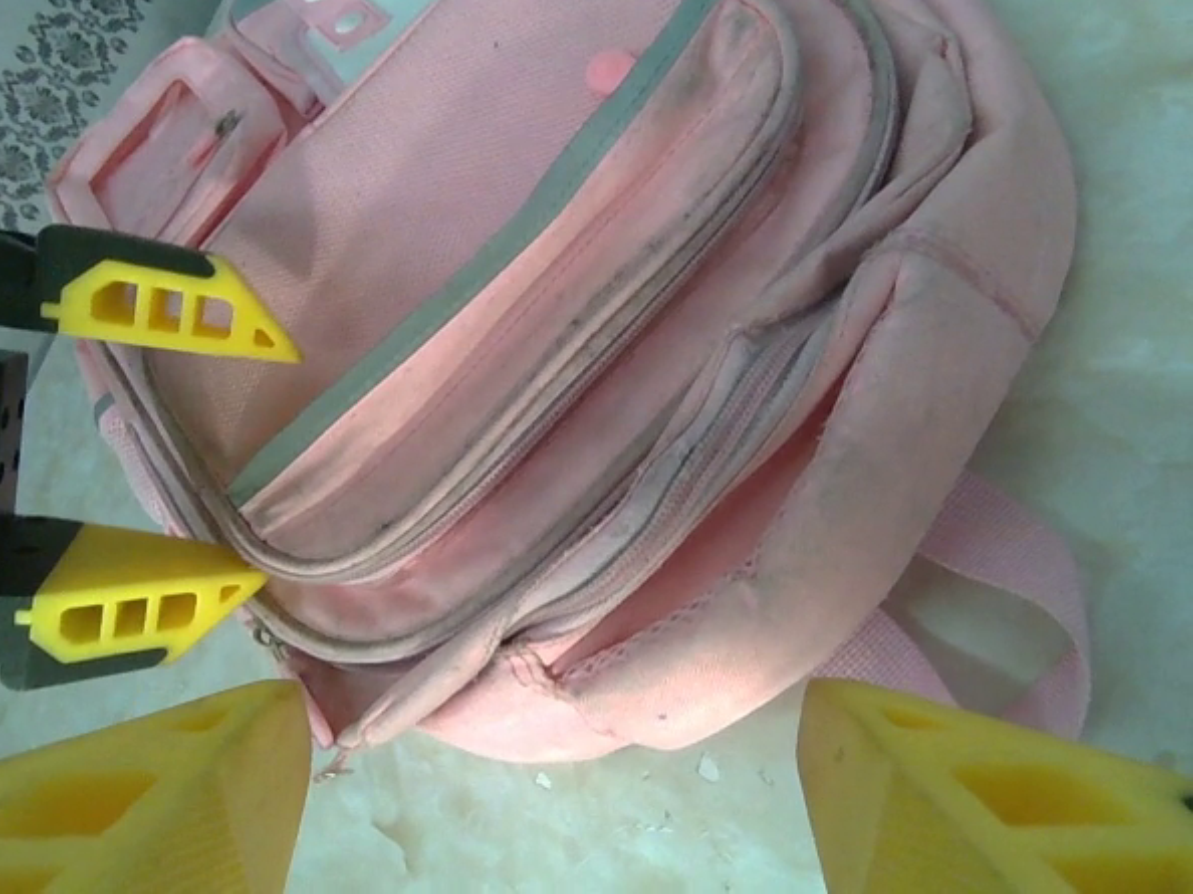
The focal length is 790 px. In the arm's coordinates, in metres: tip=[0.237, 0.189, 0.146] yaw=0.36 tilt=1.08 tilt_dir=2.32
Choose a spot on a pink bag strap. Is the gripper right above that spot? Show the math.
Pink bag strap: at (985, 537)
Where the gripper would land: (876, 784)
Offset right in the picture ≈ 0.038 m
Offset up in the picture ≈ 0.054 m
Picture right, in the arm's axes = (cos(yaw), sin(yaw)) = (cos(0.36), sin(0.36)) = (0.936, 0.352)
Picture up, in the arm's axes = (-sin(yaw), cos(yaw)) = (-0.352, 0.936)
Move = offset right × picture right + offset up × picture up = 0.038 × (0.936, 0.352) + 0.054 × (-0.352, 0.936) = (0.017, 0.064) m
Goal = tip + move = (0.237, 0.189) + (0.017, 0.064) = (0.254, 0.253) m
Length of the move = √(0.017² + 0.064²) = 0.066 m
Lined up (within 0.02 m)? 0.066 ≥ 0.02, so no
